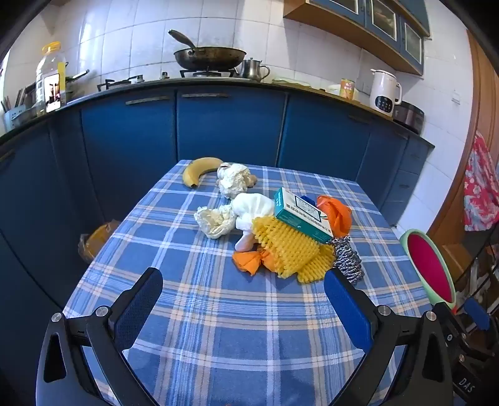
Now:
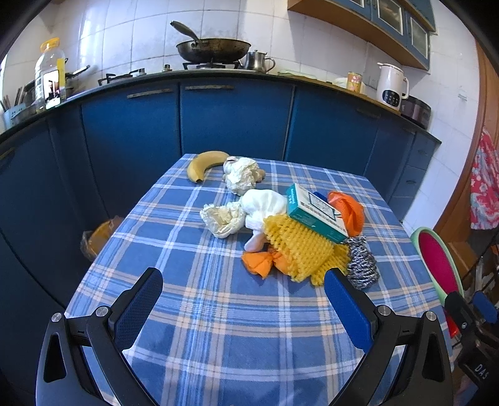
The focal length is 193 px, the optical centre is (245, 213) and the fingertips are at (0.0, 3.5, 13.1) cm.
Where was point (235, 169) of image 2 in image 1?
[227, 174]
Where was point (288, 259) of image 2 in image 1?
[274, 257]
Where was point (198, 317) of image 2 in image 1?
[191, 310]
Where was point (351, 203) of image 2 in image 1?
[337, 206]
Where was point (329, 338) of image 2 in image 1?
[315, 332]
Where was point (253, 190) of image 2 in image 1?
[243, 194]
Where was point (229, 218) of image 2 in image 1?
[221, 220]
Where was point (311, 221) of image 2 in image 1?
[296, 222]
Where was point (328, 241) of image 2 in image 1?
[314, 241]
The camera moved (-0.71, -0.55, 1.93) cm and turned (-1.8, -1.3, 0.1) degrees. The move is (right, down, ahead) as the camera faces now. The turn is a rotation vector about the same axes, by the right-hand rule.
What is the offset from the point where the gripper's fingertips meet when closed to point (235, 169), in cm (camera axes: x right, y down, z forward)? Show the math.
In image 1: (227, 174)
Lens distortion: small
With the camera's turn undone = (227, 174) rotated by (1.8, 1.3, -0.1) degrees = (231, 168)
Parallax in x = 231 - 235 = -4 px, too small to triangulate
Estimated depth ≈ 33.5 cm
Right of the camera ≈ -1.8 cm
Down from the camera ≈ -7.8 cm
Offset = (right, down, depth) - fingertips = (-1.8, -7.8, 33.5) - (0.0, 3.5, 13.1) = (-1.8, -11.3, 20.4) cm
Between the fingers? no
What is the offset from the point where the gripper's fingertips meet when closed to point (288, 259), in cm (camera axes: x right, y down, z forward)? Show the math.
In image 1: (274, 257)
Lens distortion: small
With the camera's turn undone = (274, 257) rotated by (1.8, 1.3, -0.1) degrees = (278, 251)
Parallax in x = 278 - 288 = -10 px
Pixels from centre = 278 - 245 = 33 px
Depth = (focal length · move right - pixels from centre · move ahead) / parallax = (193 · (-0.71) - 33 · 1.93) / (-10) = (-137.03 - 63.69) / (-10) = -200.72 / (-10) = 20.1 cm
Right of the camera ≈ 4.7 cm
Down from the camera ≈ 5.0 cm
Offset = (right, down, depth) - fingertips = (4.7, 5.0, 20.1) - (0.0, 3.5, 13.1) = (4.7, 1.5, 7.0) cm
Between the fingers? no
